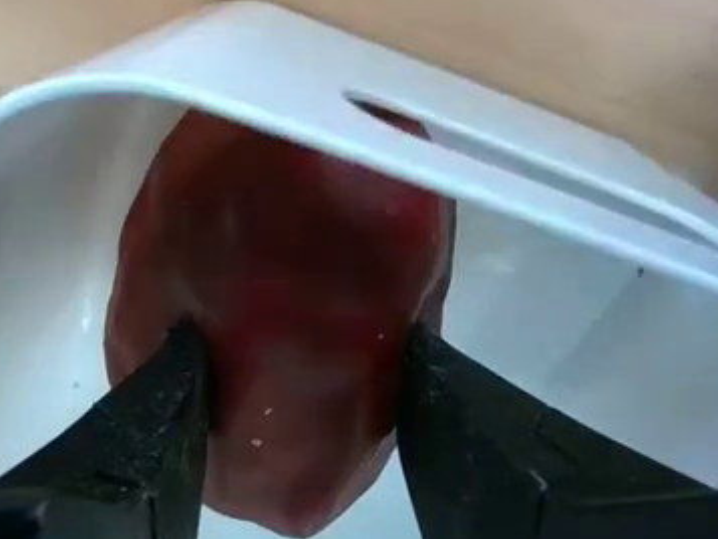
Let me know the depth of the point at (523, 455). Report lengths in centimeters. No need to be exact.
Roughly 7 centimeters from the viewpoint.
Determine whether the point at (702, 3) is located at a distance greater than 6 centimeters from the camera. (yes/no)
yes
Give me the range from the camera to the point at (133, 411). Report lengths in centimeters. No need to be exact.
The camera is 7 centimeters from the point at (133, 411).
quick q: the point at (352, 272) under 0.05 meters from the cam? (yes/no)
no
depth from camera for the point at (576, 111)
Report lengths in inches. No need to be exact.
Close to 6 inches.
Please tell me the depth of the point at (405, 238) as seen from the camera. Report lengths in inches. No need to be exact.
About 4 inches from the camera.
